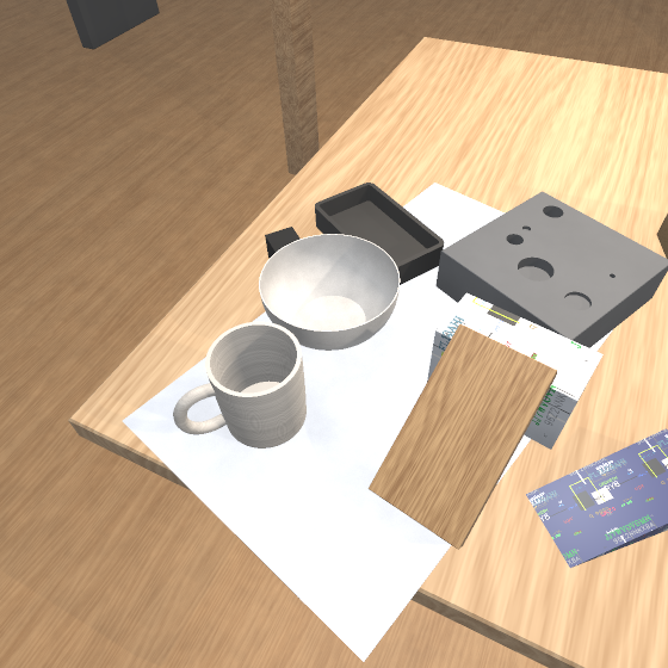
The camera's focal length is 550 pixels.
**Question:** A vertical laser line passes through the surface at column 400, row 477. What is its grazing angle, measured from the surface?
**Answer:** 58°.

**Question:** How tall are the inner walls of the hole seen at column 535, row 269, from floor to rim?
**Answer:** 1.1 cm.

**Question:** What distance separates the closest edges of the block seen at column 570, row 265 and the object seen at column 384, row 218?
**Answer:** 2.0 cm.

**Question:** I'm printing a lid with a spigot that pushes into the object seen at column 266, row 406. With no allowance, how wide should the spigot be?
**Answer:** 6.4 cm.

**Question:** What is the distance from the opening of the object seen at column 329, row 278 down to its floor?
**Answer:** 5.3 cm.

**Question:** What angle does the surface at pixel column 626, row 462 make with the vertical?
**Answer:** 73°.

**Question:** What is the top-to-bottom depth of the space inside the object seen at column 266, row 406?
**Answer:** 7.2 cm.

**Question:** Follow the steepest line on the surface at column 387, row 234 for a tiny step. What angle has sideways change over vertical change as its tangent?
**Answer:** 90°.

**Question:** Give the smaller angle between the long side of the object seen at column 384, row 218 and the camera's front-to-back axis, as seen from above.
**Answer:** 30°.

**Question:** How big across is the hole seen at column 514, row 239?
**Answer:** 1.6 cm.

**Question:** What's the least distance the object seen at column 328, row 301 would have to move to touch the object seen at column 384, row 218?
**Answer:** 1.2 cm.

